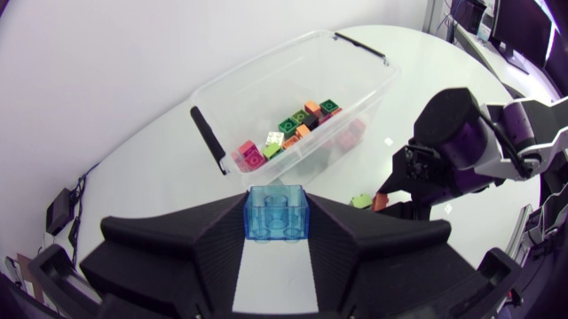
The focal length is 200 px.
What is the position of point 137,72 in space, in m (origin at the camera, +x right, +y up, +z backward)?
(-0.383, 0.201, -0.435)

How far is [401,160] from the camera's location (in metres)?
0.190

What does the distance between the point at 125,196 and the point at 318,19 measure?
836 mm

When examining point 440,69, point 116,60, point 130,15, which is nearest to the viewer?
point 130,15

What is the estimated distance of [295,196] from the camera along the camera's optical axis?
0.319 feet

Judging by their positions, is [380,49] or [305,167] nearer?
[305,167]

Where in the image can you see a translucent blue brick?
(277, 213)

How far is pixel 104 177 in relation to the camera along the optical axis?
47.2 cm

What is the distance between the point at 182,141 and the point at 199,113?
10.78 inches

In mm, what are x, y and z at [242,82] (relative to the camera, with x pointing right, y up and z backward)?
(-54, 102, -319)

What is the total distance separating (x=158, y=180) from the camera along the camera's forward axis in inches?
16.80

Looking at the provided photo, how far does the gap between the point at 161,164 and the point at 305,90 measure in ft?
1.275

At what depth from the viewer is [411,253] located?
3.8 cm

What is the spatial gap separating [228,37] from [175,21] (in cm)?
16.8

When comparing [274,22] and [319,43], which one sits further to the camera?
[274,22]

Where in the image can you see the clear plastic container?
(265, 66)

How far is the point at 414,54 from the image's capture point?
0.528m

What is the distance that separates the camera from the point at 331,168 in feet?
1.206

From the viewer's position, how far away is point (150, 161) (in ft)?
1.523
